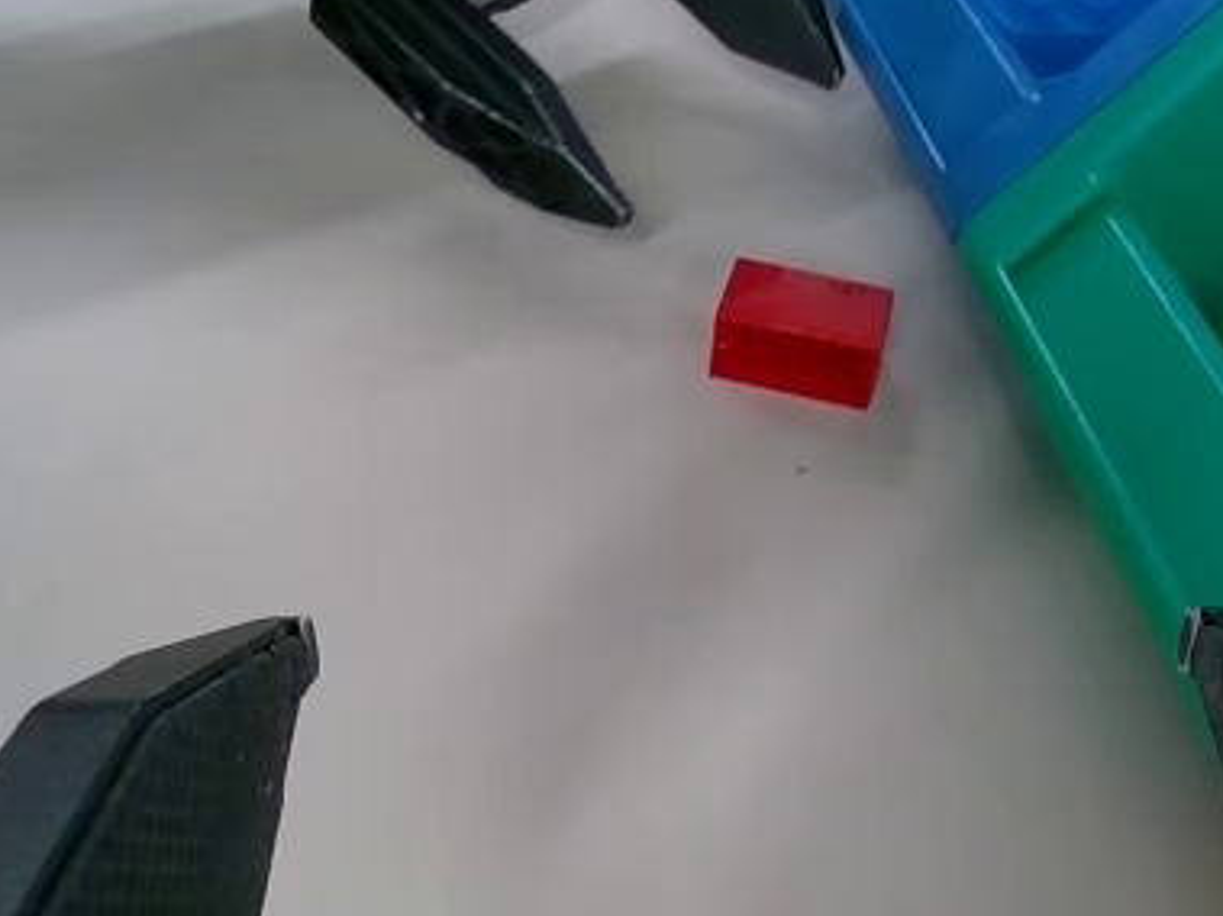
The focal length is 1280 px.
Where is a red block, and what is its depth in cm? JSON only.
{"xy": [795, 330], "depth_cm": 24.2}
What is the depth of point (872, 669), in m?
0.211
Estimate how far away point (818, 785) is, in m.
0.196
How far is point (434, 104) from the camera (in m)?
0.267
